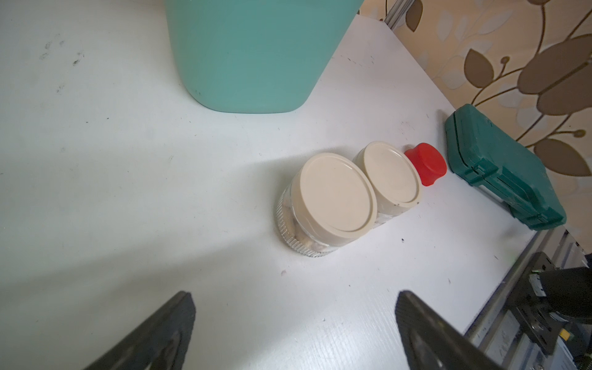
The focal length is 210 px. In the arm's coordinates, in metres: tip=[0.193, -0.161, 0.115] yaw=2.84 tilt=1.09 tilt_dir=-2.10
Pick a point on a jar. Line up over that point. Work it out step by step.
Jar: at (325, 211)
Spot straight below the gripper: (246, 312)
Error right in the image ≈ 0.041 m
Error up in the image ≈ 0.065 m
Image right, in the arm's axes = (cos(yaw), sin(yaw)) = (cos(2.84), sin(2.84)) = (-0.955, 0.297)
Image up, in the arm's axes = (-sin(yaw), cos(yaw)) = (-0.297, -0.955)
Move = error right × image right + error up × image up = 0.041 × (-0.955, 0.297) + 0.065 × (-0.297, -0.955) = (-0.058, -0.050) m
New position = tip + move = (0.193, -0.161) + (-0.058, -0.050) = (0.135, -0.211) m
Length of the move = √((-0.058)² + (-0.050)²) = 0.077 m
Already lined up (within 0.02 m)? 0.077 ≥ 0.02, so no
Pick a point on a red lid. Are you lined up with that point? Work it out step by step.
Red lid: at (424, 156)
Spot straight below the gripper: (246, 312)
Error right in the image ≈ 0.265 m
Error up in the image ≈ 0.218 m
Image right, in the arm's axes = (cos(yaw), sin(yaw)) = (cos(2.84), sin(2.84)) = (-0.955, 0.297)
Image up, in the arm's axes = (-sin(yaw), cos(yaw)) = (-0.297, -0.955)
Move = error right × image right + error up × image up = 0.265 × (-0.955, 0.297) + 0.218 × (-0.297, -0.955) = (-0.318, -0.129) m
New position = tip + move = (0.193, -0.161) + (-0.318, -0.129) = (-0.125, -0.290) m
Length of the move = √((-0.318)² + (-0.129)²) = 0.343 m
Lined up (within 0.02 m)? 0.343 ≥ 0.02, so no
